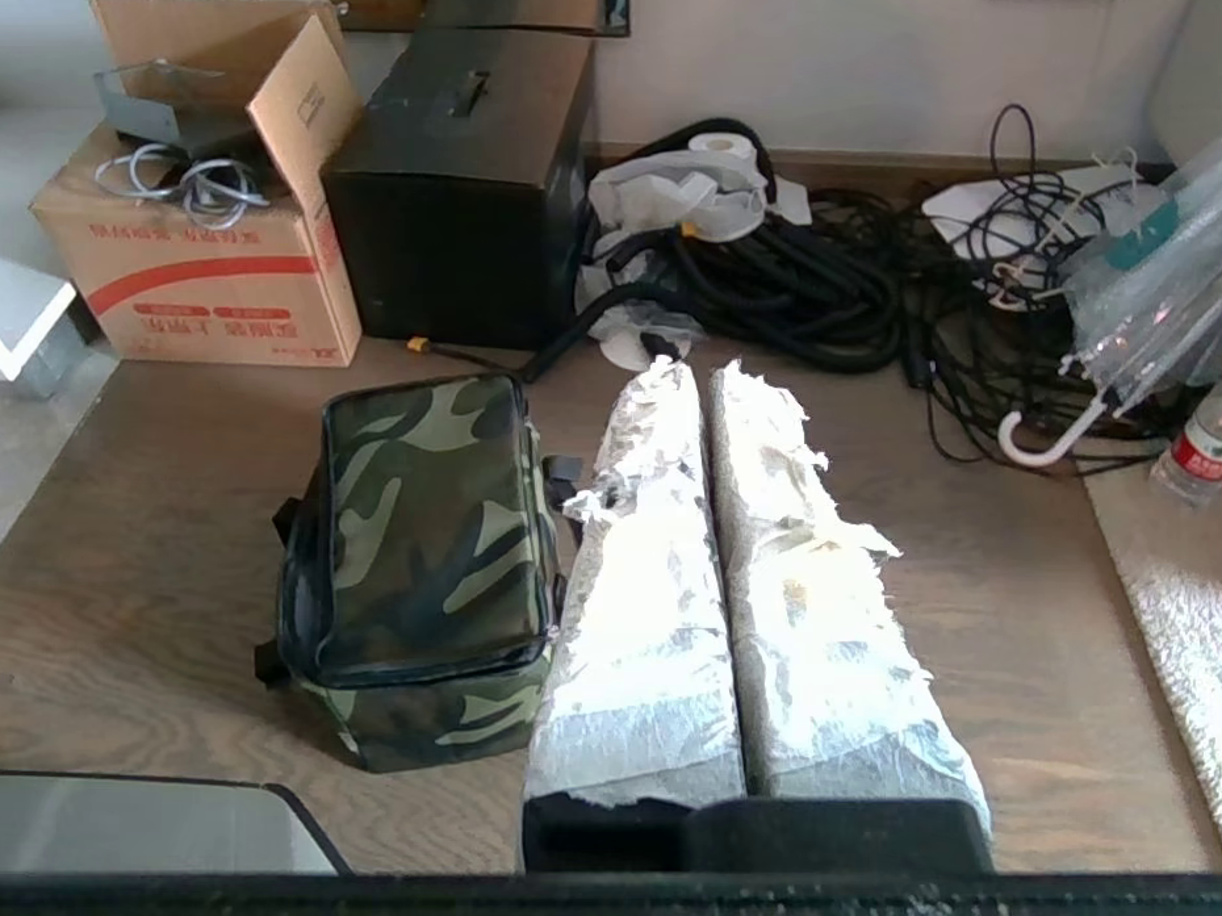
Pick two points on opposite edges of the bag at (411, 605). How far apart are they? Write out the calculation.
Physical span ≈ 35.7 cm
Edges: (388, 770), (443, 380)
Apparent span = √((443 − 388)² + (770 − 380)²) = 394 px
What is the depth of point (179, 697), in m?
0.800
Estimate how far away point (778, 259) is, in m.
1.145
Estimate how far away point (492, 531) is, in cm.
71.0
